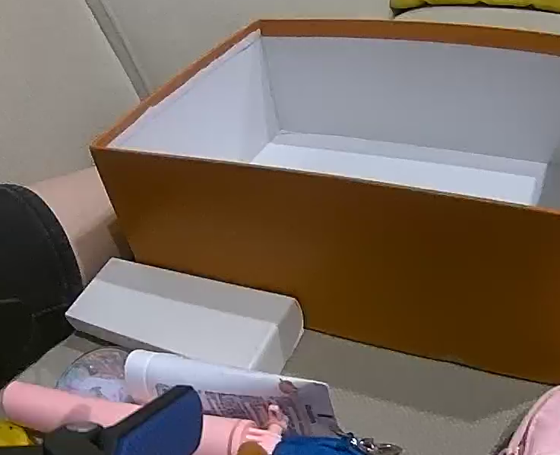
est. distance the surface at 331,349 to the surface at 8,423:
204 millimetres.
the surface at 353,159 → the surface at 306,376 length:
210 millimetres.
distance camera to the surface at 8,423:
303 millimetres.
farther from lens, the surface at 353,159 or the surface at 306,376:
The surface at 353,159.
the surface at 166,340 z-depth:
320 millimetres.
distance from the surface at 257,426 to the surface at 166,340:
86 millimetres.
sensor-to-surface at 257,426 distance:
261 millimetres.
